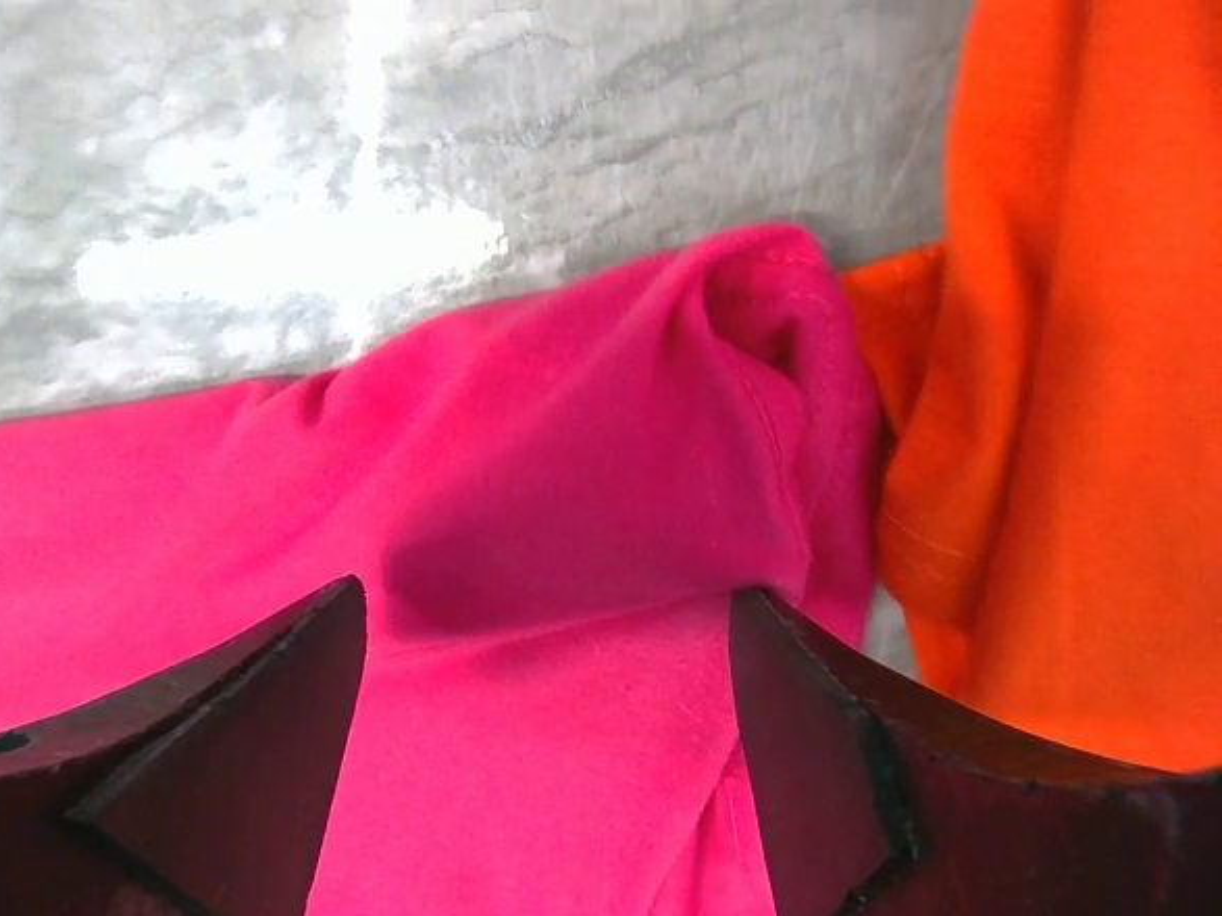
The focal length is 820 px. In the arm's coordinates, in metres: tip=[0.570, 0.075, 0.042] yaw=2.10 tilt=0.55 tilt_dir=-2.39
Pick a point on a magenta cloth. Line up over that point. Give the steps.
Magenta cloth: at (548, 477)
Spot straight below the gripper: (543, 596)
Gap right in the picture: about 0.002 m
Gap up in the picture: about 0.023 m
Picture right, in the arm's axes = (cos(yaw), sin(yaw)) = (cos(2.10), sin(2.10)) = (-0.505, 0.863)
Picture up, in the arm's axes = (-sin(yaw), cos(yaw)) = (-0.863, -0.505)
Move = gap right * picture right + gap up * picture up = 0.002 * (-0.505, 0.863) + 0.023 * (-0.863, -0.505) = (-0.021, -0.010) m
Goal = tip + move = (0.570, 0.075) + (-0.021, -0.010) = (0.549, 0.065) m
Length of the move = sqrt((-0.021)^2 + (-0.010)^2) = 0.023 m
Lined up before moving (within 0.02 m)? 0.023 >= 0.02, so no
